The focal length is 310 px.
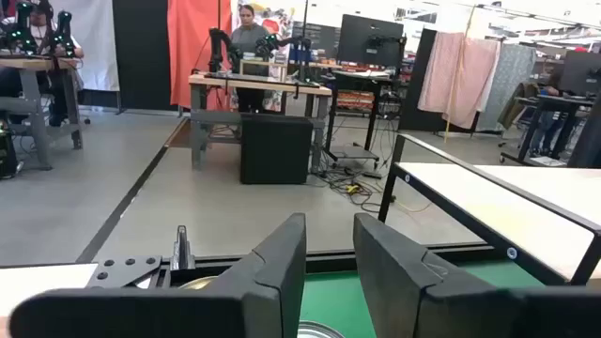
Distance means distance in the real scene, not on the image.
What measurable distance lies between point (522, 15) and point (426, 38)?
1330 millimetres

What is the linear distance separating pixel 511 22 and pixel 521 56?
53.5 cm

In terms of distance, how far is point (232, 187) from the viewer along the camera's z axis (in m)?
2.581

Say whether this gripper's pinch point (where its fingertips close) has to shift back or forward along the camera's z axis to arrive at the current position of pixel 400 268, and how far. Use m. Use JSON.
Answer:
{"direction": "back", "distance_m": 0.043}

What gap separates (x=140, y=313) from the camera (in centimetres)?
3.5

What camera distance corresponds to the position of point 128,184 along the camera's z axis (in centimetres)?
240.8

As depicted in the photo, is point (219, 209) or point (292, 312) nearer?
point (292, 312)

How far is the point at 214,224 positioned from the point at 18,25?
210.8 cm

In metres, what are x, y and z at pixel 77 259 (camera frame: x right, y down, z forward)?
(-1.166, 0.452, 1.553)

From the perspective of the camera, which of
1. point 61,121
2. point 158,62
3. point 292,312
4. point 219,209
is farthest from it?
point 158,62

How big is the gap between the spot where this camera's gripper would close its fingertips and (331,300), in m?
0.260

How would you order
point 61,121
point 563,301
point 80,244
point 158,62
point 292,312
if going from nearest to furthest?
point 563,301 < point 292,312 < point 80,244 < point 61,121 < point 158,62

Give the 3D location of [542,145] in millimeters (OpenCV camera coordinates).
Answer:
(2935, -320, 3690)

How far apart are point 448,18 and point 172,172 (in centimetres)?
393.4

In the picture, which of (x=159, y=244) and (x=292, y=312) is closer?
(x=292, y=312)

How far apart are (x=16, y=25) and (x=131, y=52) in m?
1.564

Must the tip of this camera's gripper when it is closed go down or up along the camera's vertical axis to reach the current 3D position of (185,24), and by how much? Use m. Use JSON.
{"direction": "up", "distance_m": 1.627}

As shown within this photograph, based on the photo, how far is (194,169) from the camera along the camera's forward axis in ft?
9.336

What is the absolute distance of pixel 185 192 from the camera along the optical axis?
2401mm

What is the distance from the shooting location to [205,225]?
198.5 cm

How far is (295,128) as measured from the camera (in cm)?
249.9

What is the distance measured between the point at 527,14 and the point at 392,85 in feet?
9.260

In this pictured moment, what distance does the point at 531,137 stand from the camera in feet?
11.850

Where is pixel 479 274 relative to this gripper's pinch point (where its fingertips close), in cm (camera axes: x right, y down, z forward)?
(22.8, 11.9, 29.7)

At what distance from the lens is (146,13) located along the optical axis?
142.31 inches

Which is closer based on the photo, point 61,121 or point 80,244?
point 80,244

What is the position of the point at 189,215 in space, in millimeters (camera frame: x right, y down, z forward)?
(-786, 300, 2091)
